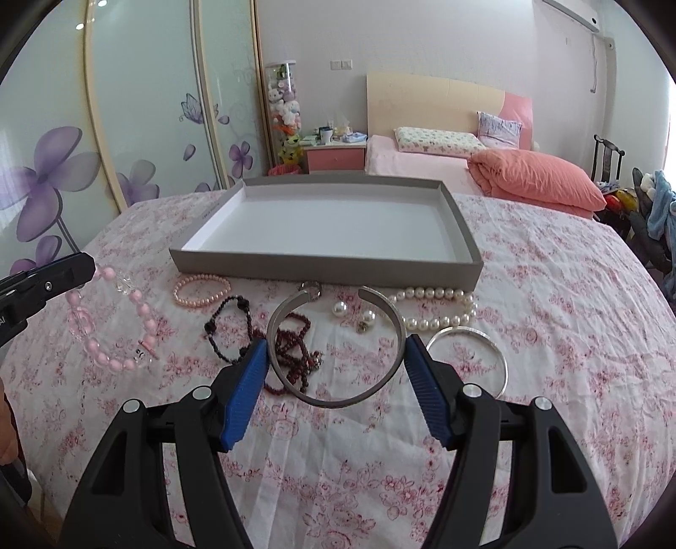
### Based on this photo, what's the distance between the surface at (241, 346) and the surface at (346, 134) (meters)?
2.038m

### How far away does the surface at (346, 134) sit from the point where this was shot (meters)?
1.859m

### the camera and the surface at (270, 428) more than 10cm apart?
yes

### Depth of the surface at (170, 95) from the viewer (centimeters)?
86.9cm

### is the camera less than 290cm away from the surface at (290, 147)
yes

